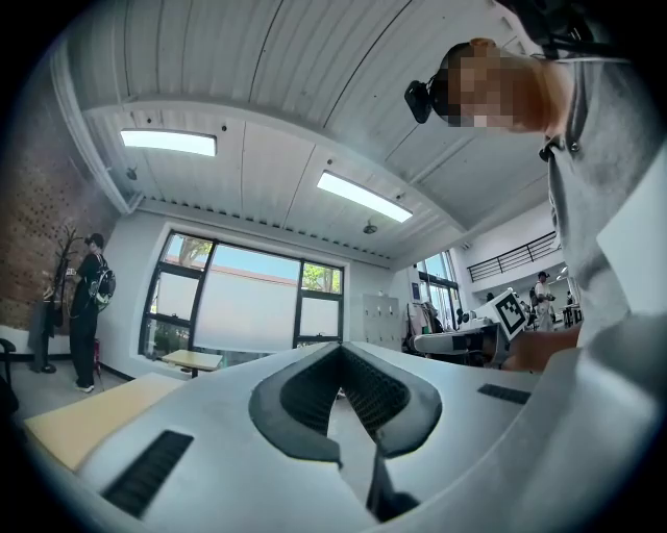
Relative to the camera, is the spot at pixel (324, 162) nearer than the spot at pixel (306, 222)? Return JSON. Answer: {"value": true}
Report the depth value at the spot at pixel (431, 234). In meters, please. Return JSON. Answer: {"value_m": 2.71}
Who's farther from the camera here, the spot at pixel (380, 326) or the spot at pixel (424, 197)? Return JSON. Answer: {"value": "spot at pixel (380, 326)"}
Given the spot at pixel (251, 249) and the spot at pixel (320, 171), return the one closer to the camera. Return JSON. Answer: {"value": "spot at pixel (320, 171)"}
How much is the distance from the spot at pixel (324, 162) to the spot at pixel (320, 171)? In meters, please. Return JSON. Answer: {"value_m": 0.12}
